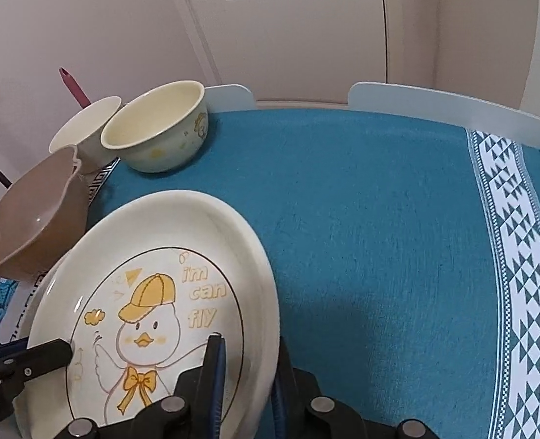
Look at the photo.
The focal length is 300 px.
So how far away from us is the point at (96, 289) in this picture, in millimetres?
169

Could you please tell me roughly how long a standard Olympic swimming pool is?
A standard Olympic swimming pool is 50 metres long.

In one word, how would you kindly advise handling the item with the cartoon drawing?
Gently

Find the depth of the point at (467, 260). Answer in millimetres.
185

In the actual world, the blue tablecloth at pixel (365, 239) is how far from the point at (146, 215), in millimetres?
150

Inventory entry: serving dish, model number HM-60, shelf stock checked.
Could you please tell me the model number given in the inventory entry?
Model HM-60

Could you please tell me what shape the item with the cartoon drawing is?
Round, like a disc

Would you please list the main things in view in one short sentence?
There are a plate, some bowls, a blue cloth with a patterned strip, and black gripper parts.

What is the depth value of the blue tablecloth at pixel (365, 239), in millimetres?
212

